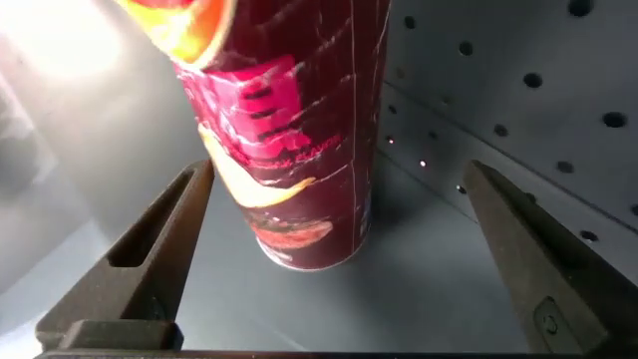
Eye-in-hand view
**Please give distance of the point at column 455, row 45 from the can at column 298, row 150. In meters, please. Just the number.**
0.072

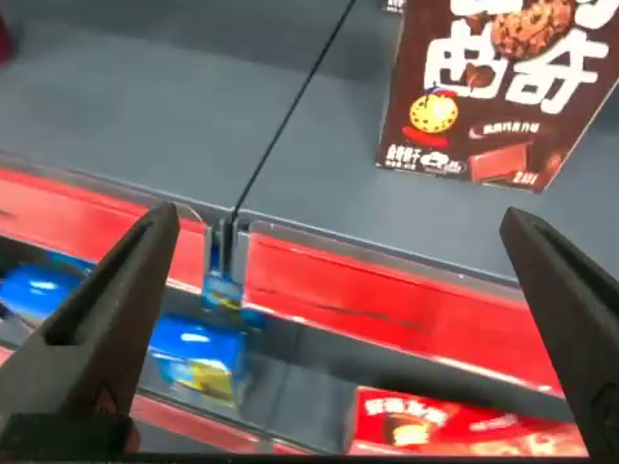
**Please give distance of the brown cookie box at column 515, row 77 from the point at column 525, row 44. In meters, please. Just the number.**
0.015

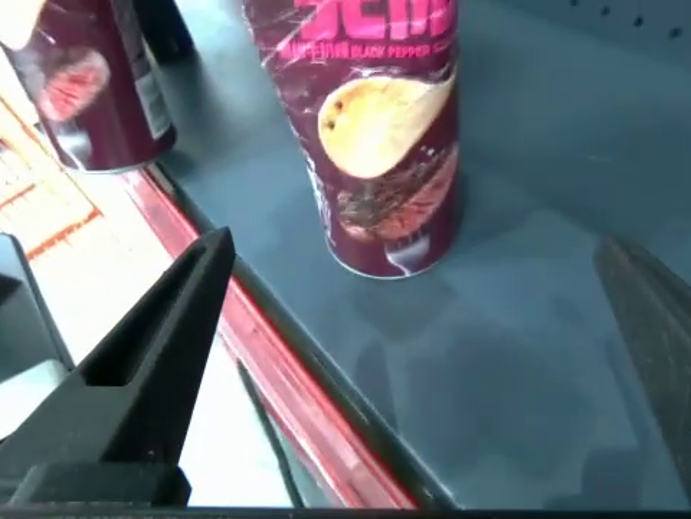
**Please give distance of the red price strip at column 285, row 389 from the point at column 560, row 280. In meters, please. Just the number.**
0.142

